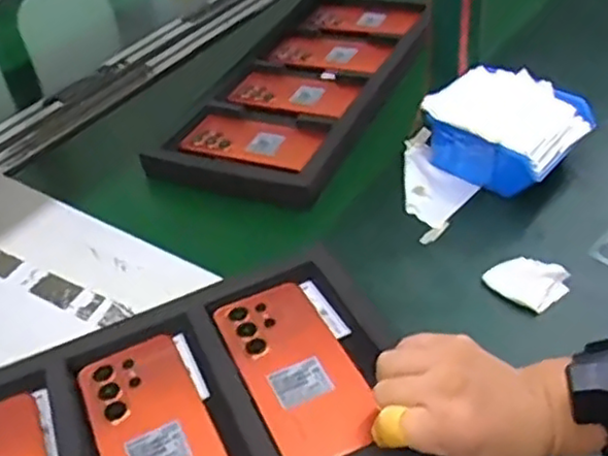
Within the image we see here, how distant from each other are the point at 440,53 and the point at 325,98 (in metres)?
0.169

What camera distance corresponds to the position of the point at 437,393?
0.421 meters

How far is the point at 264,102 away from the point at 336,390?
0.474m

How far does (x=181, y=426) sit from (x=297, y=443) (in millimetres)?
84

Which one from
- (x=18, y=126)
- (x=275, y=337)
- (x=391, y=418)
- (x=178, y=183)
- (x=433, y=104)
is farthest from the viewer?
(x=18, y=126)

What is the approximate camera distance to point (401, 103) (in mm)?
791

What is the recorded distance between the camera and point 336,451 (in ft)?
1.491

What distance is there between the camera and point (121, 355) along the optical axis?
0.543 meters

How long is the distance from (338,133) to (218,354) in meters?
0.317

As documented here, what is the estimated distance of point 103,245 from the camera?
0.678m

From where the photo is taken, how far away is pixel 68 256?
0.672 metres

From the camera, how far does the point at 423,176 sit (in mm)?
744

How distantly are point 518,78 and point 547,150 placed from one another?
0.121 m

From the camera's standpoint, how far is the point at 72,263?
665mm

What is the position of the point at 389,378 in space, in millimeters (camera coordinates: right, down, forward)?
(53, 93, 445)

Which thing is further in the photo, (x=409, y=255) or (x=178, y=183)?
(x=178, y=183)

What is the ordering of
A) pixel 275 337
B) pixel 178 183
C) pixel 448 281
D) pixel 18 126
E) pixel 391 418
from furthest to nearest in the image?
pixel 18 126
pixel 178 183
pixel 448 281
pixel 275 337
pixel 391 418

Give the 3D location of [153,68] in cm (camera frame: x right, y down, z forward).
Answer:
(-21.4, -22.6, 98.7)

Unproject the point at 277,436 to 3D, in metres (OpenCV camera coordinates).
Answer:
(-0.018, 0.138, 0.472)

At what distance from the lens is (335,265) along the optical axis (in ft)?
1.916

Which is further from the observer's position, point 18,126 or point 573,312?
point 18,126

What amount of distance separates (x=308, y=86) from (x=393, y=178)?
0.715 ft

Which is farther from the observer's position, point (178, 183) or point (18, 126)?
point (18, 126)
